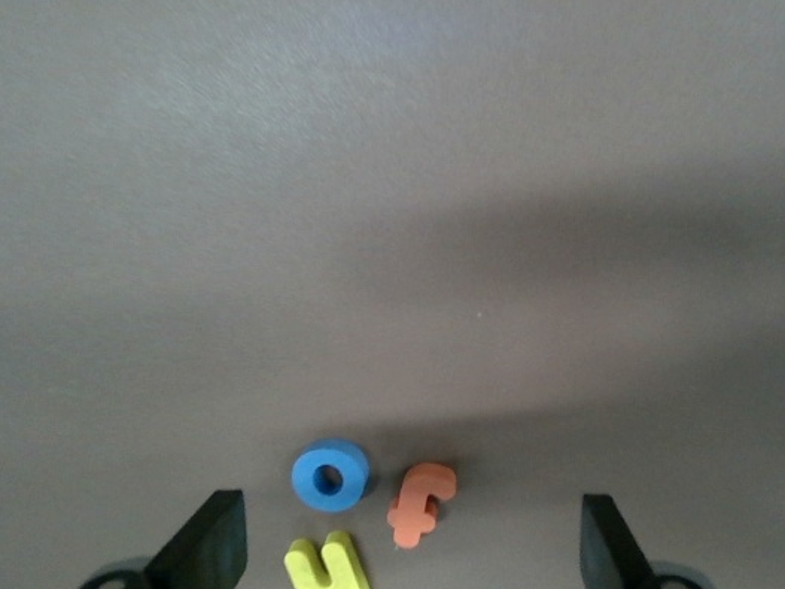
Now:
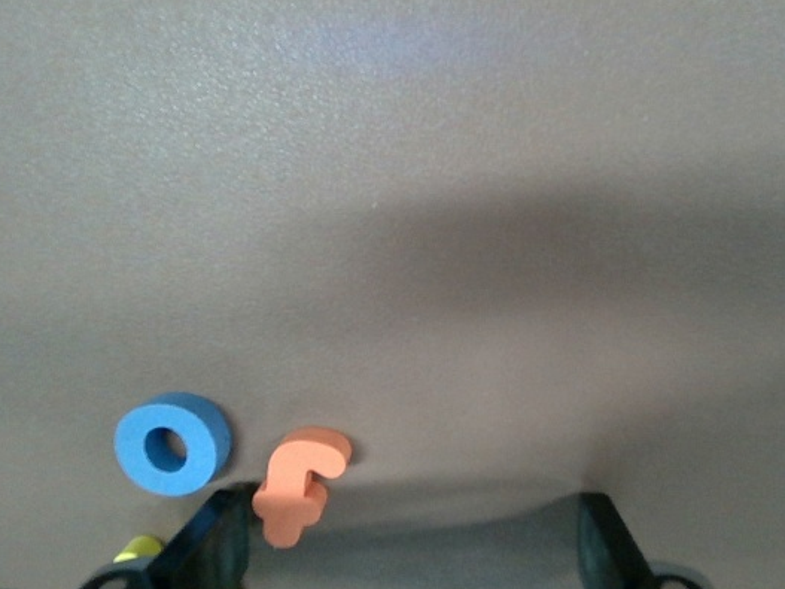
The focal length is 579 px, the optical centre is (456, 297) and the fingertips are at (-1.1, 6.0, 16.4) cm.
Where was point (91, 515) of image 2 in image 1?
[263, 522]
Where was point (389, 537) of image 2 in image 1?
[478, 539]
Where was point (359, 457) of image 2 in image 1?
[462, 484]
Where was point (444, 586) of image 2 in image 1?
[514, 573]
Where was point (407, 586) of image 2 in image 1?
[491, 574]
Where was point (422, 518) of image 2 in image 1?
[500, 522]
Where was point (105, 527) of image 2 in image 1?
[272, 531]
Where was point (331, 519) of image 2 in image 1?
[442, 528]
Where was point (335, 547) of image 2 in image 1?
[442, 548]
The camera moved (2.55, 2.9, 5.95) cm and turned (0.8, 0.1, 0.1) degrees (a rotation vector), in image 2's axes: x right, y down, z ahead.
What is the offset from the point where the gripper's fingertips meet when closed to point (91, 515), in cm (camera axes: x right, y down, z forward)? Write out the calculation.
In image 1: (263, 522)
Lens distortion: small
Corrected for the turn = (263, 522) rotated by (-0.8, -0.1, -0.1) degrees = (261, 532)
Disparity in x = 261 - 91 = 170 px
Pixels from centre = 261 - 456 = -195 px
Depth = (focal length * move right - pixels from centre * move ahead) / disparity = (579 * 2.55 - (-195) * 5.95) / 170 = (1476.45 - (-1160.25)) / 170 = 2636.7 / 170 = 15.5 cm
Right of the camera = (x - centre x) * depth / focal length = (91 - 456) * 15.5 / 579 = -9.8 cm
Down from the camera = (y - centre y) * depth / focal length = (515 - 297) * 15.5 / 579 = 5.8 cm
Offset = (right, down, depth) - fingertips = (-9.8, 5.8, 15.5) - (-1.1, 6.0, 16.4) = (-8.7, -0.2, -0.9) cm
Would closing now pinch that exact spot? no
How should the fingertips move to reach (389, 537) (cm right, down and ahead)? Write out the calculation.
In image 1: (478, 539)
Lens distortion: small
Corrected for the turn = (478, 539) rotated by (-0.8, -0.1, -0.1) degrees = (478, 548)
Disparity in x = 478 - 389 = 89 px
Pixels from centre = 478 - 456 = 22 px
Depth = (focal length * move right - pixels from centre * move ahead) / disparity = (579 * 2.55 - 22 * 5.95) / 89 = (1476.45 - 130.9) / 89 = 1345.55 / 89 = 15.1 cm
Right of the camera = (x - centre x) * depth / focal length = (389 - 456) * 15.1 / 579 = -1.7 cm
Down from the camera = (y - centre y) * depth / focal length = (537 - 297) * 15.1 / 579 = 6.3 cm
Offset = (right, down, depth) - fingertips = (-1.7, 6.3, 15.1) - (-1.1, 6.0, 16.4) = (-0.6, 0.3, -1.3) cm
Would closing now pinch that exact spot? yes
